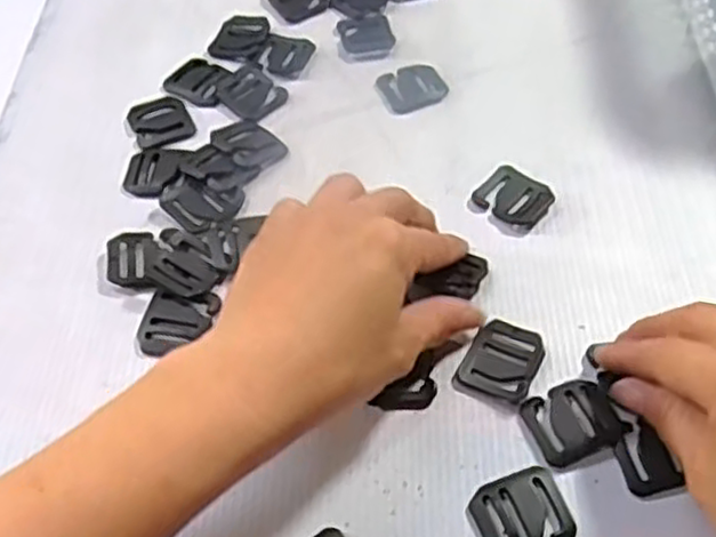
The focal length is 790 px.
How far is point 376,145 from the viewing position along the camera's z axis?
418mm

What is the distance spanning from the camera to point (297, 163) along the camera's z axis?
16.15 inches

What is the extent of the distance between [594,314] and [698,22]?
233mm

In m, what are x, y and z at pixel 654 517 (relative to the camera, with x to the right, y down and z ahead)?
(0.113, 0.094, 0.295)

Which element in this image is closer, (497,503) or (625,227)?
(497,503)

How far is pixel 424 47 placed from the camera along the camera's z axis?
0.461m

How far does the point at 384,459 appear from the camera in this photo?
31.2 centimetres

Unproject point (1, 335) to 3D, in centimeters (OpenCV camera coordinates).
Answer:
(-15.5, 2.9, 35.0)

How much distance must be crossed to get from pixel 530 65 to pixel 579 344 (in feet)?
0.610

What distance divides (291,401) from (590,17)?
33.8 centimetres

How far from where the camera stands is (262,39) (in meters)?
0.465

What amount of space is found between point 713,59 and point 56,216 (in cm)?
37.0

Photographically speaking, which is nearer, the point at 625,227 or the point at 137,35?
the point at 625,227

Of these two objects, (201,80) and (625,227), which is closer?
(625,227)

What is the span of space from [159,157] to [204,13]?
0.124 meters

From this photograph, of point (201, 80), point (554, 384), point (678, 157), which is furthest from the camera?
point (201, 80)

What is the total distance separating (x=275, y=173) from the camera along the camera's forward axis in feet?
1.327

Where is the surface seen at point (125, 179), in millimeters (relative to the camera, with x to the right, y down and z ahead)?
(-117, -45, 404)

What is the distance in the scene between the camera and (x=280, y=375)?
0.255 m

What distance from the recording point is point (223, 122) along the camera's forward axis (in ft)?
1.400

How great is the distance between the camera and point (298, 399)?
0.256m

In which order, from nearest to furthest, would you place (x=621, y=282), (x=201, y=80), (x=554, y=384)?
(x=554, y=384), (x=621, y=282), (x=201, y=80)
